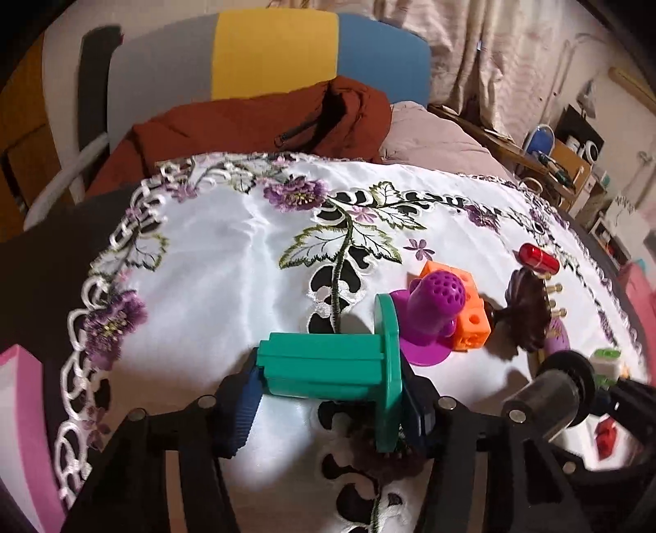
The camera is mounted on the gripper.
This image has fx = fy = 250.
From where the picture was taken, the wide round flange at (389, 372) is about 9.0 cm away.
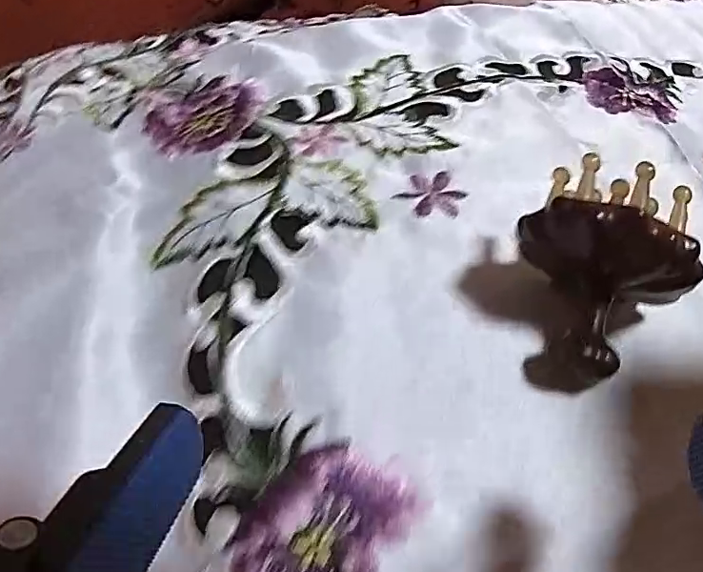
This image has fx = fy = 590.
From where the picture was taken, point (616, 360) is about 16.4 cm away.
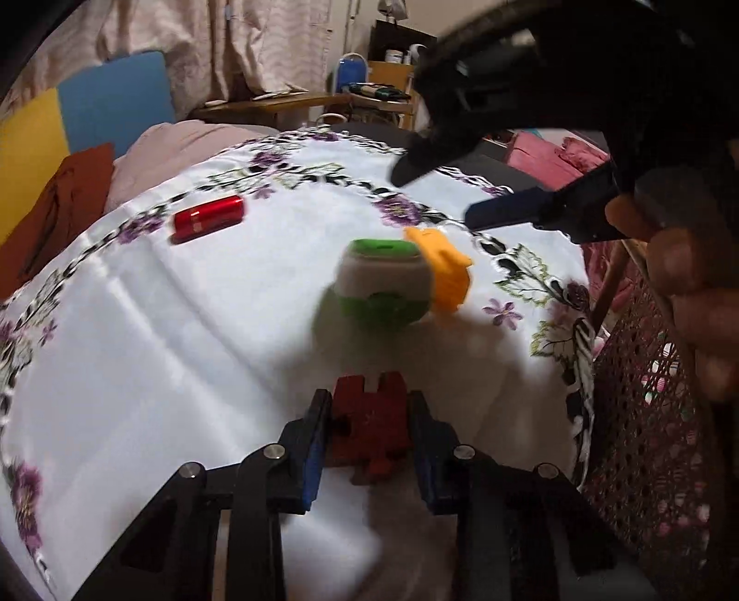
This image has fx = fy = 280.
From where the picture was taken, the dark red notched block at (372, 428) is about 10.6 cm away.
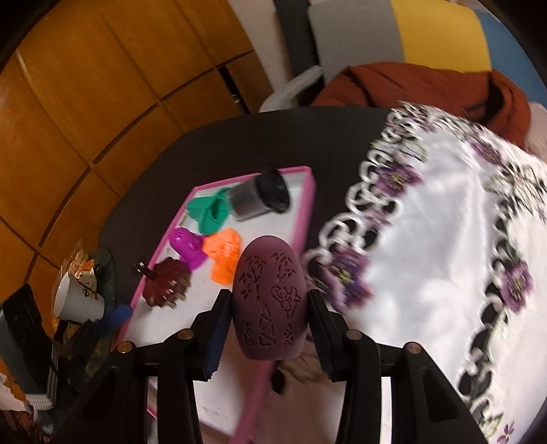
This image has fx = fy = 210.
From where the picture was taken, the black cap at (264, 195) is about 21.8 cm away.
